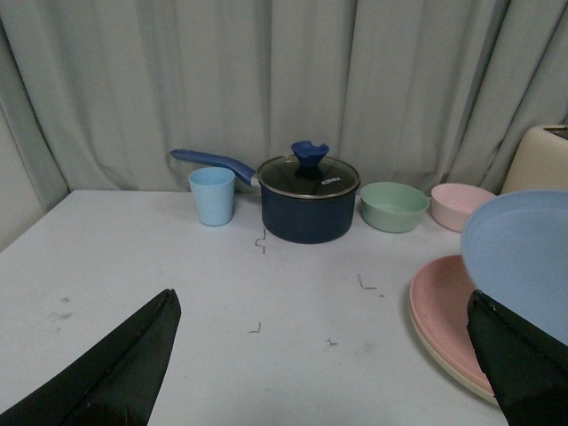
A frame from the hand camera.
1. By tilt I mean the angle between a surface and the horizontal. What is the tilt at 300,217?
81°
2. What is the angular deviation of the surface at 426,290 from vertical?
57°
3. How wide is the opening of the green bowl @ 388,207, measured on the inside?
112 mm
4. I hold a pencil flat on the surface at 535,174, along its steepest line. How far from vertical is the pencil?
2°
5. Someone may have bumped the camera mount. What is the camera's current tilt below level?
29°
